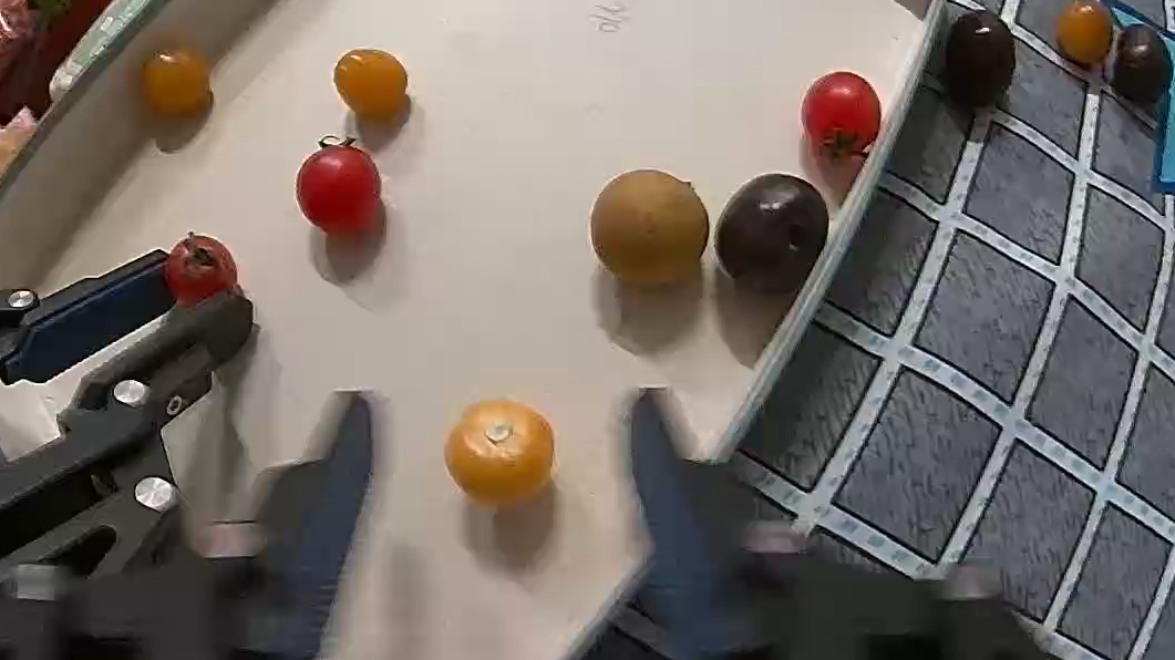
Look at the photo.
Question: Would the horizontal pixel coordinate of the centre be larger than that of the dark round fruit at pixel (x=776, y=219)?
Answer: No.

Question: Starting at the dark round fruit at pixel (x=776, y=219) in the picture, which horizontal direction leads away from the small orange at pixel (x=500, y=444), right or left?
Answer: Right.

